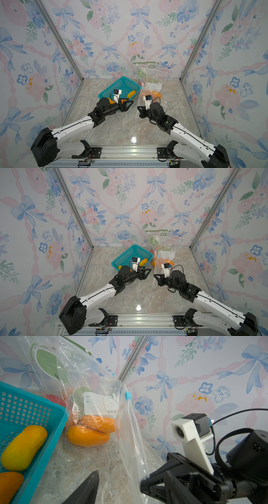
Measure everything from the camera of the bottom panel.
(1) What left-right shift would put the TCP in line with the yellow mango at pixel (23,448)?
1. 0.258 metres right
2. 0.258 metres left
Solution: 2.
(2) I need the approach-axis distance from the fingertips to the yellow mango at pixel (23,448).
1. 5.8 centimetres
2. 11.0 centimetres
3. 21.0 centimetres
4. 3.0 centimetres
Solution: 2.
